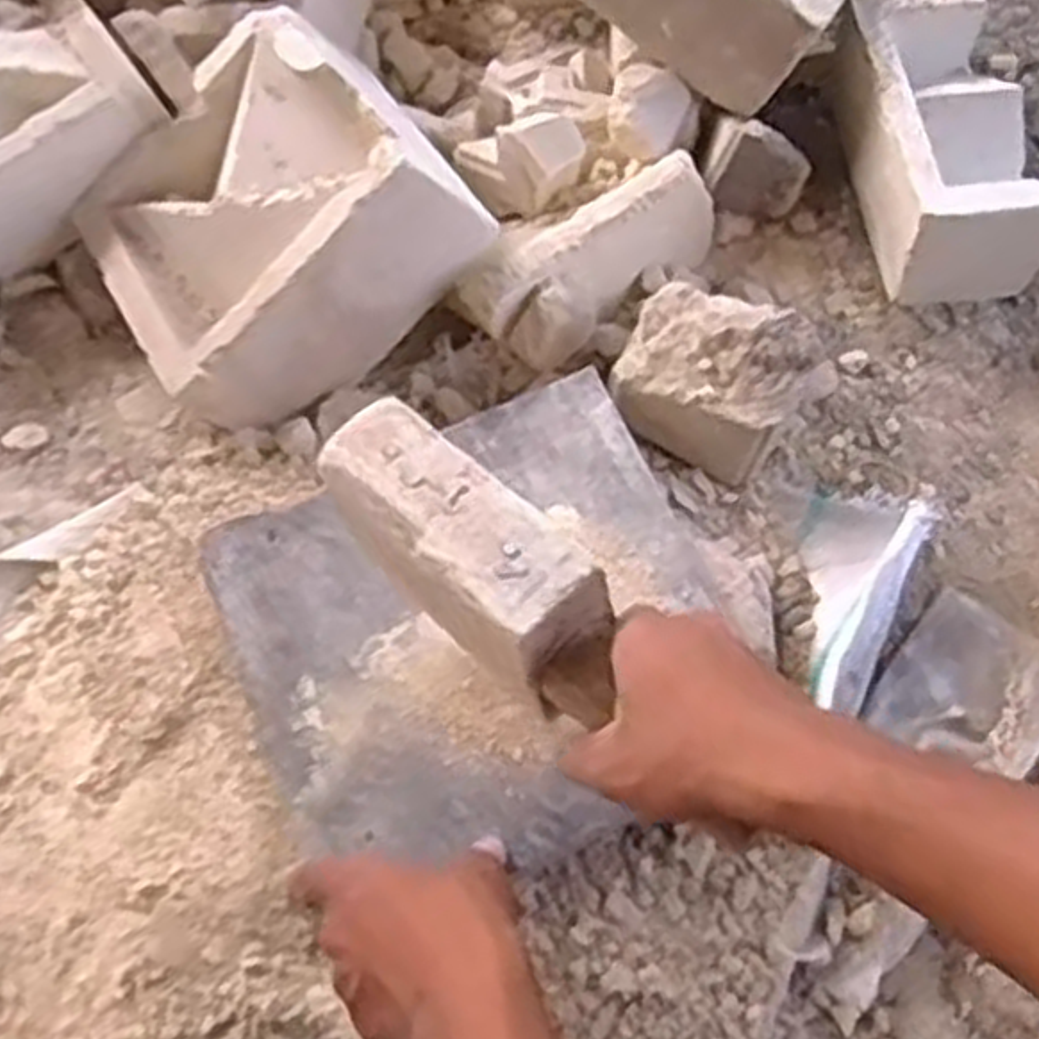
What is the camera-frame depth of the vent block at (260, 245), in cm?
82.9
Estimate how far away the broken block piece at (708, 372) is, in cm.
78.2
